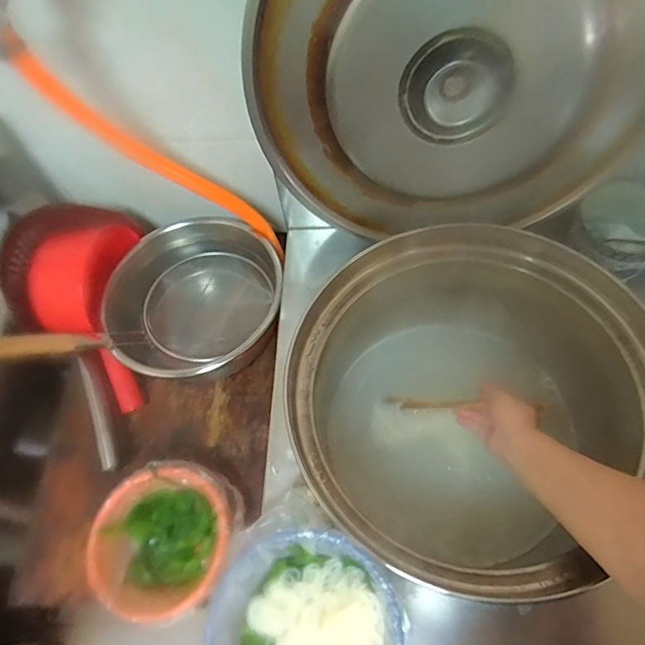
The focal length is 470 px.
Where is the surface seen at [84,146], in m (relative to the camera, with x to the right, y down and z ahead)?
(-0.378, -0.278, 0.771)

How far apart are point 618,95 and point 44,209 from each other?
0.82 m

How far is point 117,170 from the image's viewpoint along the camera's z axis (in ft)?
2.60

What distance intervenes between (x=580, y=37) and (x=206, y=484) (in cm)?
70.0

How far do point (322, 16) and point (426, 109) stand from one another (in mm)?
145

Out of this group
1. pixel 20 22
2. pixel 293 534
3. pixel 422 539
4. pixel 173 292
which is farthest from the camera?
pixel 173 292

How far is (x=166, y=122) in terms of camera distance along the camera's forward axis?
709 millimetres

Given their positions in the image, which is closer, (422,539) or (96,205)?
(422,539)

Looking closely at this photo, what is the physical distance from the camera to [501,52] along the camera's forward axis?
1.604ft

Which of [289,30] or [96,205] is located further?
[96,205]

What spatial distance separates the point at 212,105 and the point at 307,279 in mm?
286

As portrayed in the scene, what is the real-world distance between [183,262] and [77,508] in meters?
0.41

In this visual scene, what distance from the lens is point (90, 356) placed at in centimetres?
75.4

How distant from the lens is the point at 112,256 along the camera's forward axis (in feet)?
2.57

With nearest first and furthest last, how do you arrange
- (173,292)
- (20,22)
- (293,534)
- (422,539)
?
1. (293,534)
2. (20,22)
3. (422,539)
4. (173,292)

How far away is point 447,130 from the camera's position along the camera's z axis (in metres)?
0.55

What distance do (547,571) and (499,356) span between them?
396 mm

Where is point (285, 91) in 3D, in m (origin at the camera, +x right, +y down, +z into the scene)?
(-0.041, -0.260, 0.543)

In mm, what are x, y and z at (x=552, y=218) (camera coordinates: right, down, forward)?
(340, -154, 692)

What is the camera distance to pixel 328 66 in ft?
1.74

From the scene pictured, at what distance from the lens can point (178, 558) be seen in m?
0.67

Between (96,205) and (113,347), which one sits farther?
(96,205)

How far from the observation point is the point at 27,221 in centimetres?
75.7
